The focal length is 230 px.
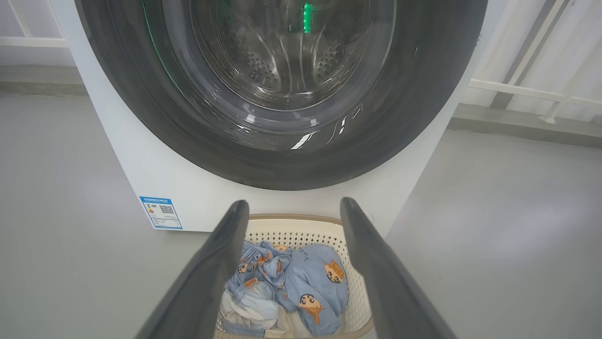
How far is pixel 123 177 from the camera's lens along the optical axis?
0.683 m

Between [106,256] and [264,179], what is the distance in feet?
1.357

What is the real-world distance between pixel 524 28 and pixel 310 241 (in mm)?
1429

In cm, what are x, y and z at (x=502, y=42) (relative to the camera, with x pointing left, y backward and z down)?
(-96.8, -107.6, -59.6)

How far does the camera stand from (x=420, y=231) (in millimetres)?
637

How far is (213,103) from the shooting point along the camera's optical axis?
0.355m

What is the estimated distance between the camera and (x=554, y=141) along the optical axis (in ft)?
3.953

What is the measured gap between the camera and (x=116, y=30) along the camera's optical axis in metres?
0.264

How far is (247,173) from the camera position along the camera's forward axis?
388mm

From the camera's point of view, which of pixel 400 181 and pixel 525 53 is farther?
pixel 525 53

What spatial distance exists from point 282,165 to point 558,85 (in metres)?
1.633

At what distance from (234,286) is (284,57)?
1.298ft

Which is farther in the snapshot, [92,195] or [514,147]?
[514,147]

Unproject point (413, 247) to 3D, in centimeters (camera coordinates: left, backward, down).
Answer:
(-28.5, -59.4, 20.9)

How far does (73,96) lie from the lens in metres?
1.042

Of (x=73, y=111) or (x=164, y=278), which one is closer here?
(x=164, y=278)

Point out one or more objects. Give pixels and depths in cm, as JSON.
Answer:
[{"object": "white railing", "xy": [532, 89], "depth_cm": 119.4}]

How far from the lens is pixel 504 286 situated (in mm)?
530
